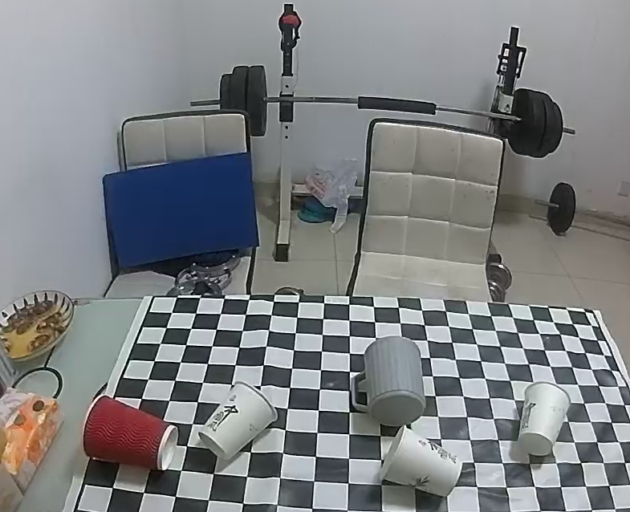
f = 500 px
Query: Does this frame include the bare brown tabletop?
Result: nope
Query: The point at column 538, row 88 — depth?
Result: about 233.1 centimeters
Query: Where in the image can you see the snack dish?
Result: column 34, row 323
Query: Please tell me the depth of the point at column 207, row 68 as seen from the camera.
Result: about 225.3 centimeters
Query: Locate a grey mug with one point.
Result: column 393, row 381
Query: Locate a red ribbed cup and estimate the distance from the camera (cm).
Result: column 129, row 434, 55.8 centimeters
